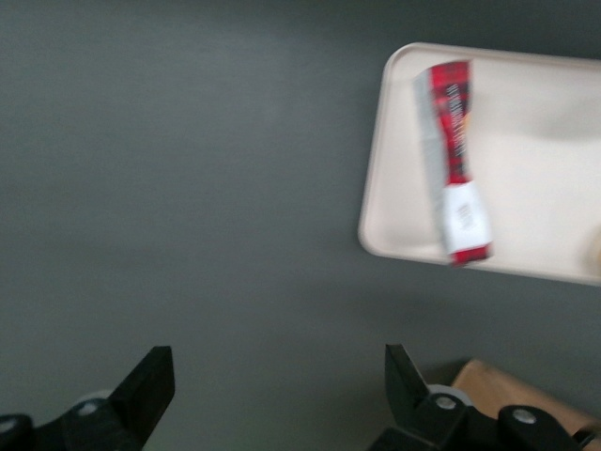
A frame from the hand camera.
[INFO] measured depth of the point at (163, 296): 54.0 cm
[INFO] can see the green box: N
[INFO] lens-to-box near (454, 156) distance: 37.2 cm
